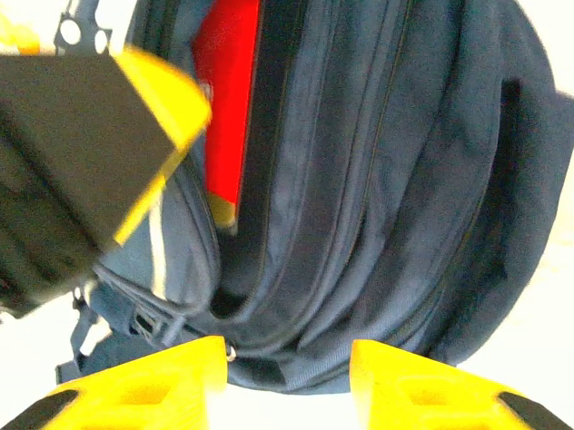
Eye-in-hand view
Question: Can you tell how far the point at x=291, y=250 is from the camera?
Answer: 173 mm

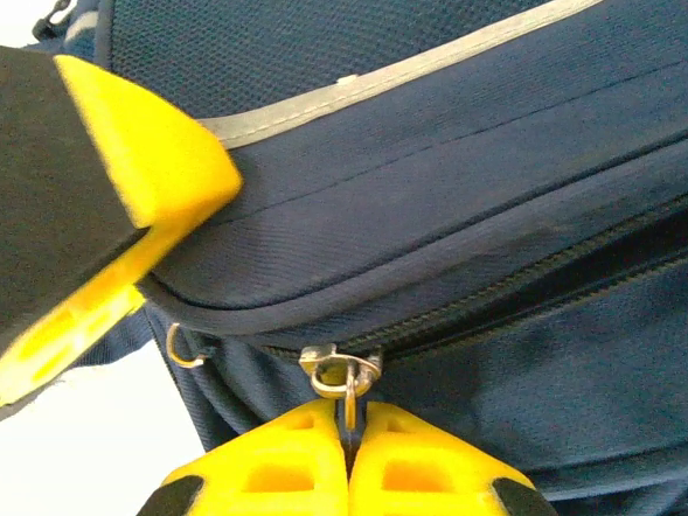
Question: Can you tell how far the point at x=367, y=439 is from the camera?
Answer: 75 mm

